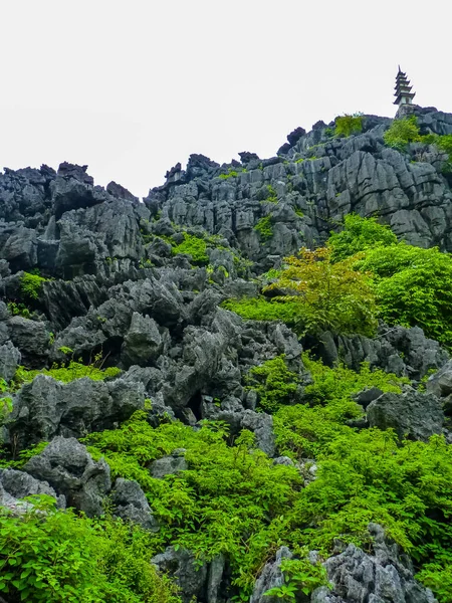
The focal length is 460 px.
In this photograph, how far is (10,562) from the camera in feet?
15.2

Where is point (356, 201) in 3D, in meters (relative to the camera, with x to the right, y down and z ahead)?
(13.53, -10.39, 47.78)

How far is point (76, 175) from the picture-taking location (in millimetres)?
42438

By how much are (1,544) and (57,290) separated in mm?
17445

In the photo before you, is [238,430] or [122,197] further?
[122,197]

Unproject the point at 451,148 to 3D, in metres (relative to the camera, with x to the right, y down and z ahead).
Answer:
(24.82, -16.86, 50.56)

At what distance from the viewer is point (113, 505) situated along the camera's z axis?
7516 mm

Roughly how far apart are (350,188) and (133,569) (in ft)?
156

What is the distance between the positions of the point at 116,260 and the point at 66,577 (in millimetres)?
25051

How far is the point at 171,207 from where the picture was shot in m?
48.1

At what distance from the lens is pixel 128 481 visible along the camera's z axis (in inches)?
309

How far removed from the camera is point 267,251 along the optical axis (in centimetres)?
4166

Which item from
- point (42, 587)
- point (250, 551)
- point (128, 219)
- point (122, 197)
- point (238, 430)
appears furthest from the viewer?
point (122, 197)

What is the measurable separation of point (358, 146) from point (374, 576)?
53520 millimetres

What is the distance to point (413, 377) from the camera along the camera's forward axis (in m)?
17.0

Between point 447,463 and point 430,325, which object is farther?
point 430,325

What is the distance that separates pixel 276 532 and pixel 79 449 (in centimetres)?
373

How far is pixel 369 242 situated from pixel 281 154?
32984 millimetres

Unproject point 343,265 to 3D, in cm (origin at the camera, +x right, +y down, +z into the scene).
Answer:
(511, -156, 2008)

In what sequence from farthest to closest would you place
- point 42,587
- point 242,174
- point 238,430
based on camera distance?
point 242,174, point 238,430, point 42,587

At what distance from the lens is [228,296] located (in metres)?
24.1

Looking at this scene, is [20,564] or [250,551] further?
[250,551]

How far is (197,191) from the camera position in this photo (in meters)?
53.6
